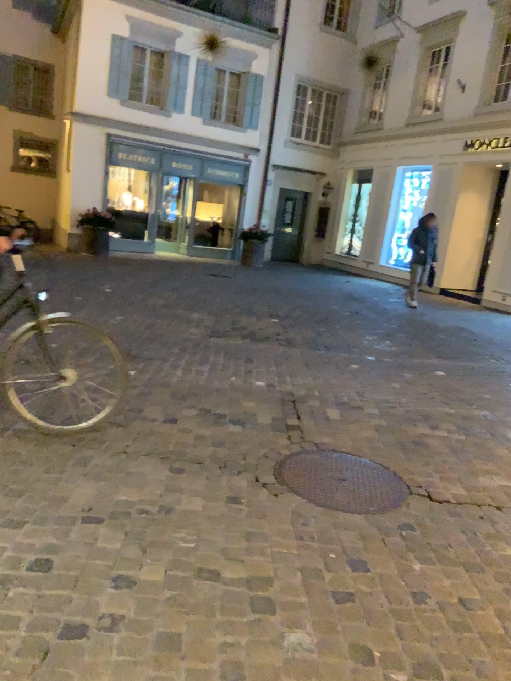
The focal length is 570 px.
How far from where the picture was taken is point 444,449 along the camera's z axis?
3645 mm

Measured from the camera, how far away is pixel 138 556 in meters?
2.15

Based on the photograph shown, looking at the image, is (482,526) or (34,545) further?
(482,526)

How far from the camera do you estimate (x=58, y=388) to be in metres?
3.70

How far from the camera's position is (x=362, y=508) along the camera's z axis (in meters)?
2.79

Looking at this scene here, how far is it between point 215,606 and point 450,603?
88 cm

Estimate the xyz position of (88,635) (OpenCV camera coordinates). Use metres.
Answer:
(-0.51, 0.92, 1.73)

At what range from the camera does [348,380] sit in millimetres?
4867

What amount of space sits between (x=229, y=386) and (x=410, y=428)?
4.47 feet

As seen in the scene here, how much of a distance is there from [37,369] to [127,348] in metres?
1.11

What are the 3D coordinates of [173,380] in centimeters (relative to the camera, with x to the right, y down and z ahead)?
(-62, 36, 430)

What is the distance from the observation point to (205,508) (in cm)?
260

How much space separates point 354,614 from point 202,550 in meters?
0.63

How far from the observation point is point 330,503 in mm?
2807

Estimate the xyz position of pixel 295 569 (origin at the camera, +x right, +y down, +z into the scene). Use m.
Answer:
(0.16, 0.92, 2.22)

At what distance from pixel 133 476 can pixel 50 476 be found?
386 millimetres

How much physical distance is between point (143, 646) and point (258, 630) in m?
0.37

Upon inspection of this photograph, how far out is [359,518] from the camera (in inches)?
105

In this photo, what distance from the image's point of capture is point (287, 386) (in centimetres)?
453
